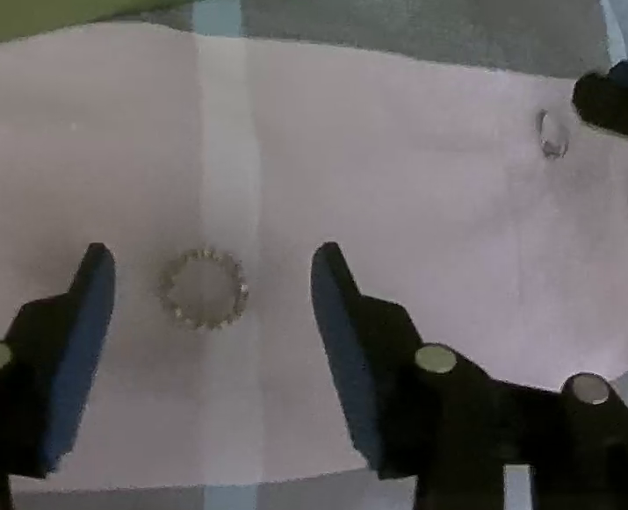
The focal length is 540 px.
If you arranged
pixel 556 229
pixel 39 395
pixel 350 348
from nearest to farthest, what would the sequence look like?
1. pixel 39 395
2. pixel 350 348
3. pixel 556 229

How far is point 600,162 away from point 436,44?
10.1 centimetres

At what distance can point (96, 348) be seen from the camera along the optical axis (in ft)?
0.328

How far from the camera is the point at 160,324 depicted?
5.43 inches

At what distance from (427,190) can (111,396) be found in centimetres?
11.5

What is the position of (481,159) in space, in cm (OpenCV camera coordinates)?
(6.1, -3.2, 18.7)

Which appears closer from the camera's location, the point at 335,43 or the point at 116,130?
the point at 116,130

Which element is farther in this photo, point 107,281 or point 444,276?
point 444,276

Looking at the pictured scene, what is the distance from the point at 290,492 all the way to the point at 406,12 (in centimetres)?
16.3

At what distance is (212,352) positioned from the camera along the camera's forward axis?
14.4 centimetres

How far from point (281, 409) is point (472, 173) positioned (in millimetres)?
101

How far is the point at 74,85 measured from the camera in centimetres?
12.9

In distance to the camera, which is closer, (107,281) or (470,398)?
(470,398)

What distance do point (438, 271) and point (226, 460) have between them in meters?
0.088

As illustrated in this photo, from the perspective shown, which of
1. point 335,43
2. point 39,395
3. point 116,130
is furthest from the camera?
point 335,43

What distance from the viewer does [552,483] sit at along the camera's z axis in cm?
7.2

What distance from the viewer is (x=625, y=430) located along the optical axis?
0.073m

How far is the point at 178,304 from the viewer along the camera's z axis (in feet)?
0.460

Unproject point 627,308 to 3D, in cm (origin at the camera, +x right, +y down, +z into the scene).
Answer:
(14.7, 3.4, 22.4)

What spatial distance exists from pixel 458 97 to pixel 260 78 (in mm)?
76

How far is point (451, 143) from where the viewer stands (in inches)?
7.14

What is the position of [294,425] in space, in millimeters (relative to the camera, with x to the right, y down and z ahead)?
(-4, 50, 153)

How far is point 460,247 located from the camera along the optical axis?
0.180m
